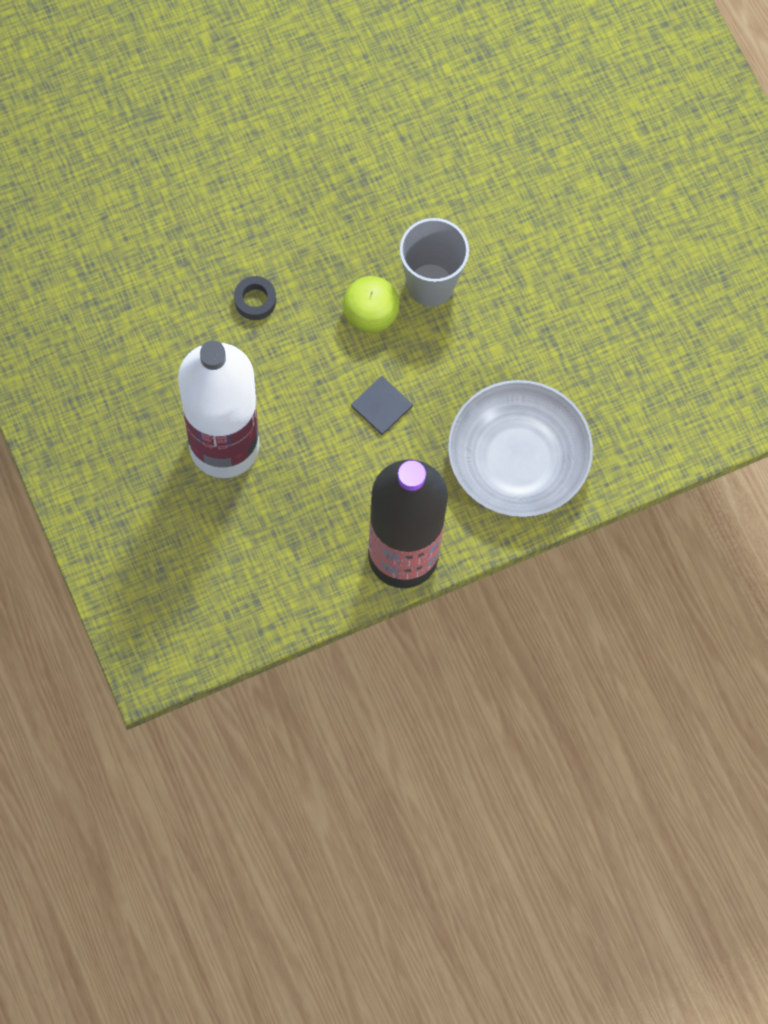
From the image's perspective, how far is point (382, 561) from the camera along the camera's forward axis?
278.6cm

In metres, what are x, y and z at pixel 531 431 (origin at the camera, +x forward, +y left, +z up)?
(2.925, -0.187, 0.102)

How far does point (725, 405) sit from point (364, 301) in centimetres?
47.9

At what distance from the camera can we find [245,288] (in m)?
2.963

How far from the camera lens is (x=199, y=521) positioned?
288.2 centimetres

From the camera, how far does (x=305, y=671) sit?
3656 millimetres

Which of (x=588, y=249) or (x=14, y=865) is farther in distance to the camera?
(x=14, y=865)

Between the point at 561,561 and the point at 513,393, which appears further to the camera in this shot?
the point at 561,561

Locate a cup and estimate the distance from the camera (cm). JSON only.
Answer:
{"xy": [433, 260], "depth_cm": 298.3}

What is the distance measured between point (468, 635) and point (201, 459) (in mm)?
934

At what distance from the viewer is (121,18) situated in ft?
10.163

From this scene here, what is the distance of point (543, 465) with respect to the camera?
2912mm

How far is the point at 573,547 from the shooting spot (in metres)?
3.730

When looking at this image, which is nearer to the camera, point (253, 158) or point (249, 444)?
point (249, 444)

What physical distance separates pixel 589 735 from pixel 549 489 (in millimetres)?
838

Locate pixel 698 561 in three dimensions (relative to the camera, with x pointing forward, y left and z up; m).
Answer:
(3.727, -0.507, -0.080)

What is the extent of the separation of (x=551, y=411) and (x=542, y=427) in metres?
0.024

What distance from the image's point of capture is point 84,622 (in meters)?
2.839
